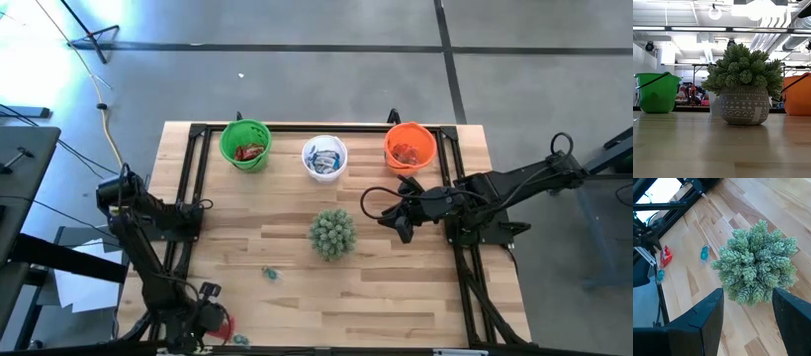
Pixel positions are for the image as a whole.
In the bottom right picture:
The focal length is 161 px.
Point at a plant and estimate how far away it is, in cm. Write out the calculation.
Position in the image: (756, 262)
Endpoints: (721, 281), (796, 240)
Size in the image = sqrt((796 - 721)**2 + (281 - 240)**2) = 85 px
Real size ~ 14.3 cm
Distance = focal length * real size / size in the image = 161 * 14.3 / 85 = 27.1 cm
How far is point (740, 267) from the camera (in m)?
0.255
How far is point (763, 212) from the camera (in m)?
0.441
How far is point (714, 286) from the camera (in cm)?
43.6
